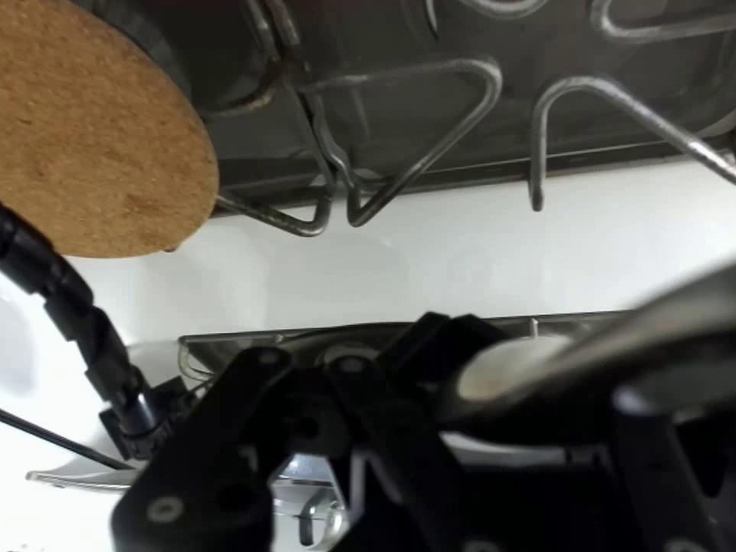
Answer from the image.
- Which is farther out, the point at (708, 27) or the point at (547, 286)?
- the point at (547, 286)
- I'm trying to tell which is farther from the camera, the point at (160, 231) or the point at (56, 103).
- the point at (160, 231)
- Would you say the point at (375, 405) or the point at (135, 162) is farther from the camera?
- the point at (135, 162)
